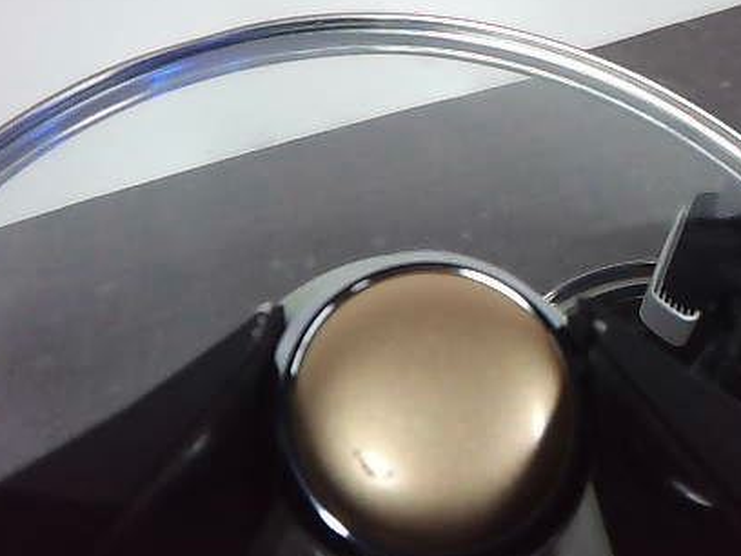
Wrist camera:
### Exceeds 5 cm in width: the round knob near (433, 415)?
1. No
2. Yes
1. No

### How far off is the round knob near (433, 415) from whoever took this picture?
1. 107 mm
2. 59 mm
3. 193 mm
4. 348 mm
1. 107 mm

